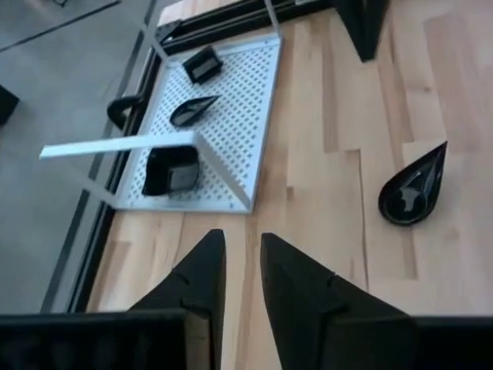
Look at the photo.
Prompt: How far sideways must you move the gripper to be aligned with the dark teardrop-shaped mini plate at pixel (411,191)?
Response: Right 7.3 in

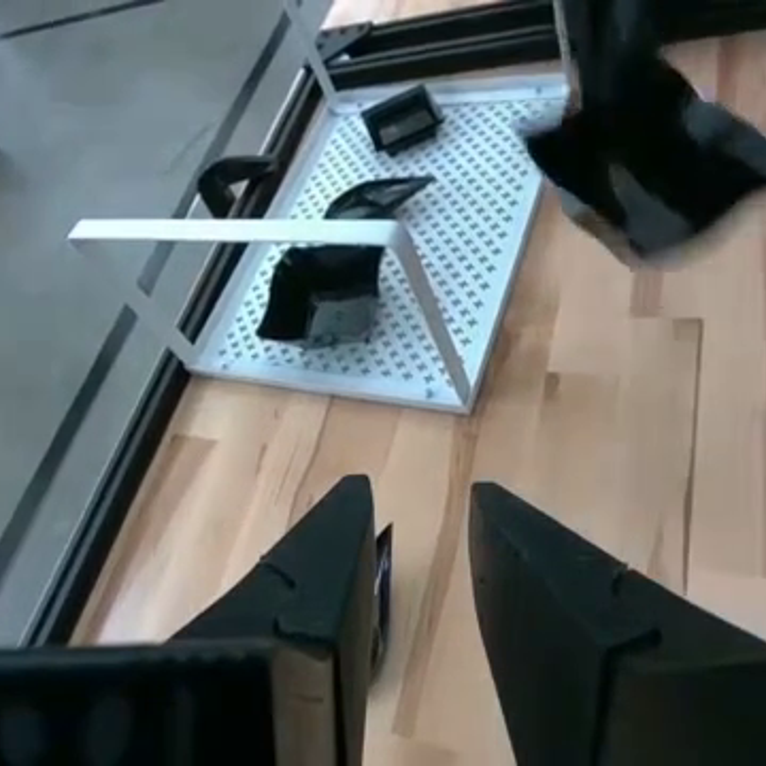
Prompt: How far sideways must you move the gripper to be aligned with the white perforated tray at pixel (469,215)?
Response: Right 2.7 in

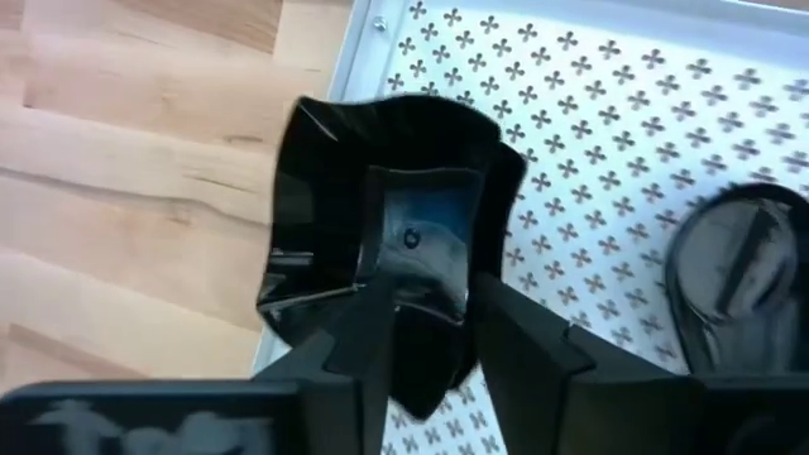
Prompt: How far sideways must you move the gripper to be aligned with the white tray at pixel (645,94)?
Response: Right 3.3 in

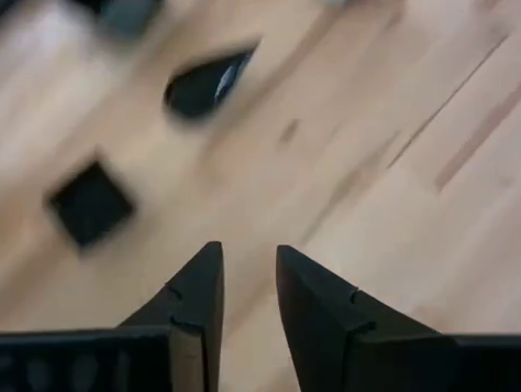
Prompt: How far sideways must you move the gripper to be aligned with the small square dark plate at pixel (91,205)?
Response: Left 4.6 in

